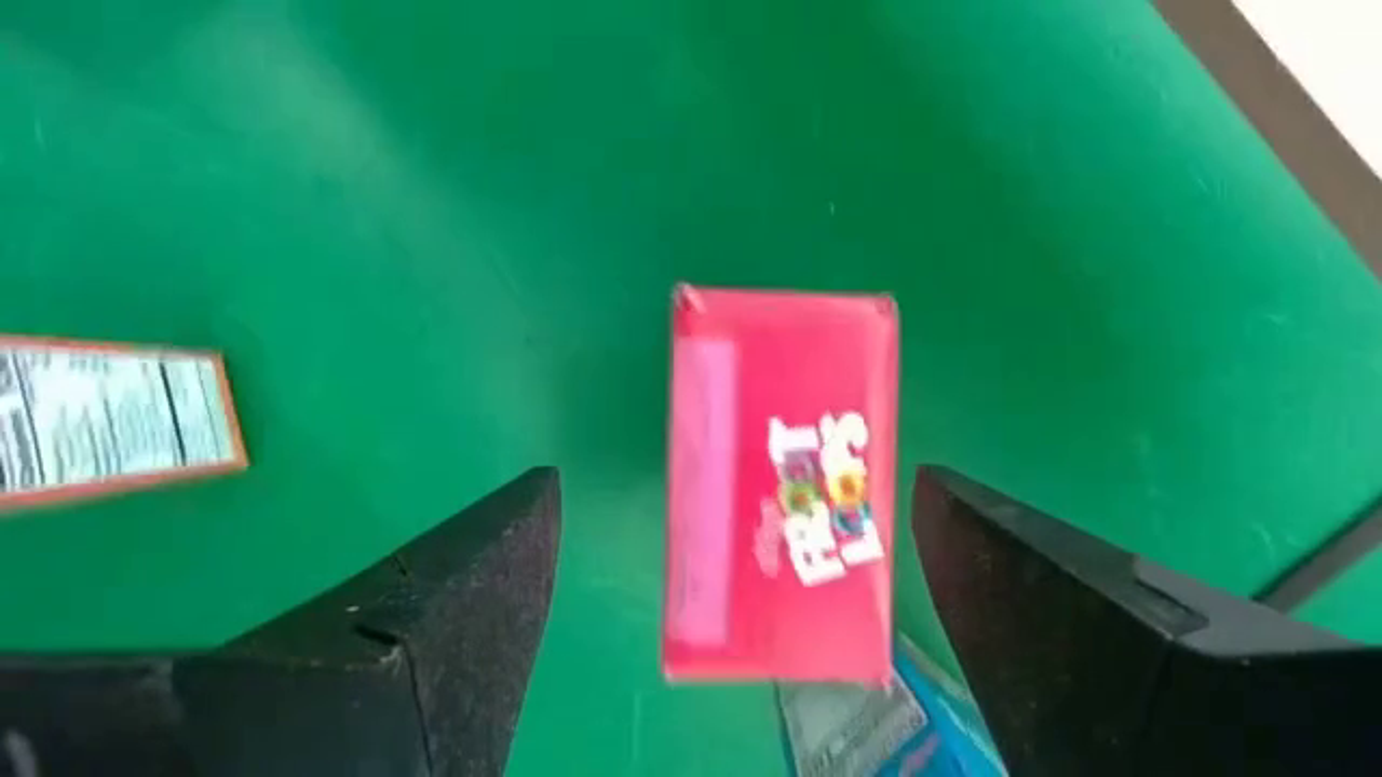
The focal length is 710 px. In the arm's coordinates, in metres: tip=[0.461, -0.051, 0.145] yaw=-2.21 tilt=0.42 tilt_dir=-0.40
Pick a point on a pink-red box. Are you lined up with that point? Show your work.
Pink-red box: pixel (780, 486)
Where the gripper would land: (757, 495)
Error right in the image ≈ 0.004 m
Error up in the image ≈ 0.002 m
Image right, in the arm's axes = (cos(yaw), sin(yaw)) = (cos(-2.21), sin(-2.21)) = (-0.597, -0.803)
Image up, in the arm's axes = (-sin(yaw), cos(yaw)) = (0.803, -0.597)
Move = error right × image right + error up × image up = 0.004 × (-0.597, -0.803) + 0.002 × (0.803, -0.597) = (-0.001, -0.004) m
Target = tip + move = (0.461, -0.051) + (-0.001, -0.004) = (0.460, -0.055) m
Length of the move = √((-0.001)² + (-0.004)²) = 0.004 m
Lined up (within 0.02 m)? 0.004 < 0.02, so yes
